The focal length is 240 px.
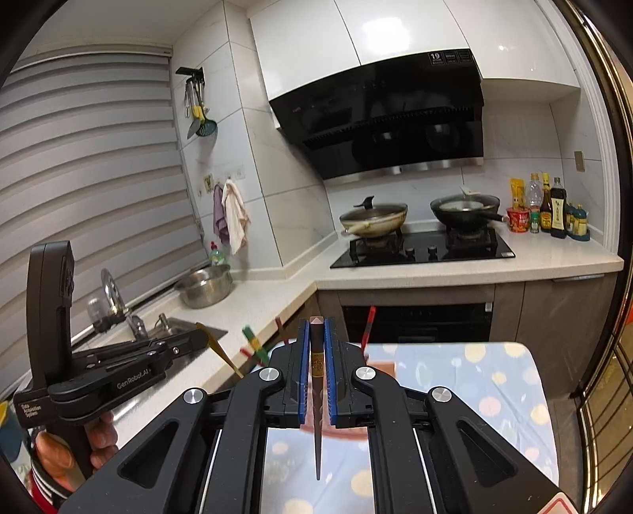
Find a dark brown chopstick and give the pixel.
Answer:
(316, 364)

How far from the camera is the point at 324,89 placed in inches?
32.03

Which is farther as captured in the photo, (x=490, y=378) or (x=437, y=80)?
(x=437, y=80)

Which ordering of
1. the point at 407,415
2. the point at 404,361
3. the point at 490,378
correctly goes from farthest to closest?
the point at 404,361, the point at 490,378, the point at 407,415

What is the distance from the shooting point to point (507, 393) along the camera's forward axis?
316 millimetres

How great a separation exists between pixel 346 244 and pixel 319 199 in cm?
29.7

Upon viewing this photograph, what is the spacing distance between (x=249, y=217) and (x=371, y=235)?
0.522 meters

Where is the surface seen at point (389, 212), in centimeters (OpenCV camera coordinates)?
(30.6, -22.9, 100.0)

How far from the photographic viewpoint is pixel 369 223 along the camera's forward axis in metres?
0.978

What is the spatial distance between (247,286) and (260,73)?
3.393 feet

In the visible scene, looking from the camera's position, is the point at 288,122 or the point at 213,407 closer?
the point at 213,407

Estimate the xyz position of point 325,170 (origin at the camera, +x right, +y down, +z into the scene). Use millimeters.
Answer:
(42, -519, 1263)

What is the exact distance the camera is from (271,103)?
2.997 ft

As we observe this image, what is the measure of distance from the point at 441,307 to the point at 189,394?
0.868 meters

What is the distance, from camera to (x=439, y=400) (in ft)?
0.200

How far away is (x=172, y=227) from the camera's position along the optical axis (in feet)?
3.366

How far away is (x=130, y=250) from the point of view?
82.8cm

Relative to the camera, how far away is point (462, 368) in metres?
0.424
